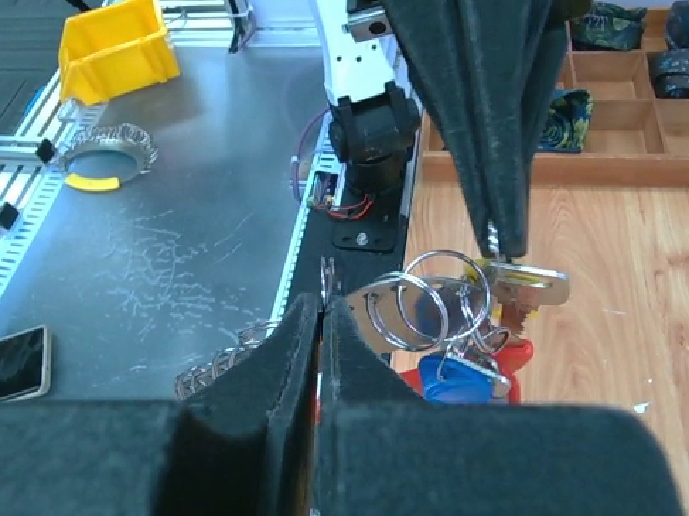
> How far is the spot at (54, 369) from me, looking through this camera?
589 millimetres
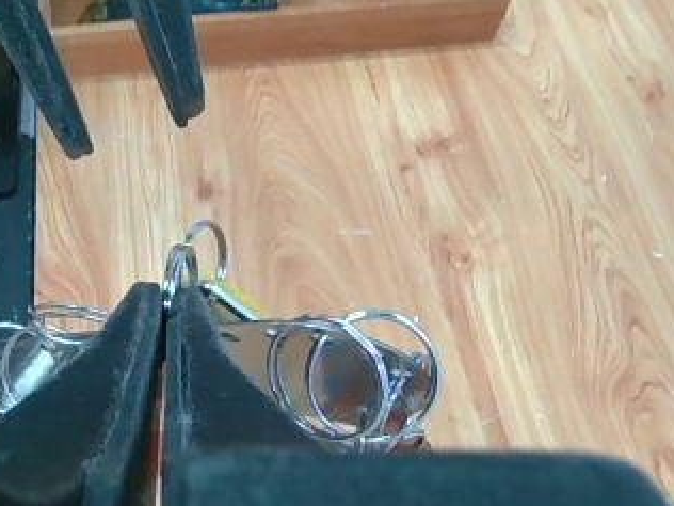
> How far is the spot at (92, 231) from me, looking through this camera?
534 millimetres
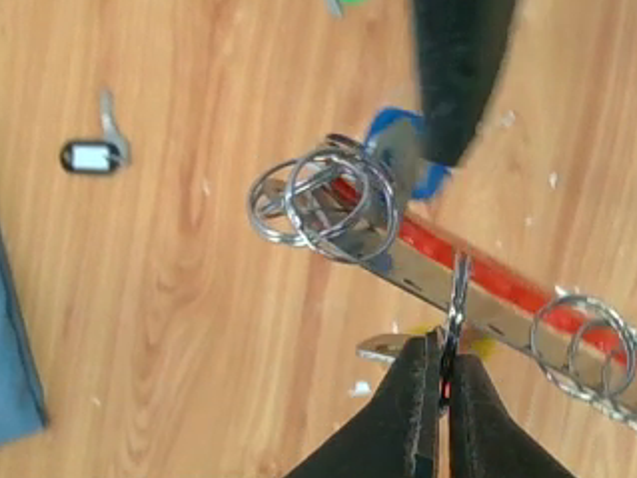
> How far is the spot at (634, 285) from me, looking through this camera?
396 millimetres
